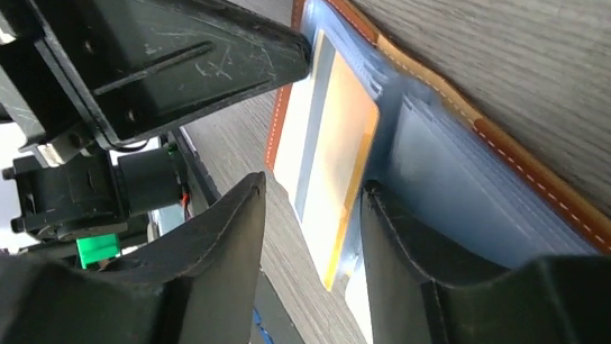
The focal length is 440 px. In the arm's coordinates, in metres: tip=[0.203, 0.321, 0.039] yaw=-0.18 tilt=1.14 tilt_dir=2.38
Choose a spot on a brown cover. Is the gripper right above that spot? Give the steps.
Brown cover: pixel (601, 232)
Spot straight below the gripper: (339, 179)
Gap right in the image ≈ 0.079 m
Gap up in the image ≈ 0.018 m (as if seen from straight overhead; perspective puts the point's pixel below the landing spot)
Image right, in the arm's axes = (cos(yaw), sin(yaw)) = (cos(-0.18), sin(-0.18)) = (0.984, -0.179)
Image up, in the arm's axes = (-sin(yaw), cos(yaw)) = (0.179, 0.984)
Move = gap right * image right + gap up * image up = 0.079 * (0.984, -0.179) + 0.018 * (0.179, 0.984) = (0.081, 0.004) m
New position = tip + move = (0.203, 0.321) + (0.081, 0.004) = (0.284, 0.325) m
Distance to move = sqrt(0.081^2 + 0.004^2) = 0.081 m
Lined up (within 0.02 m)? 0.081 >= 0.02, so no
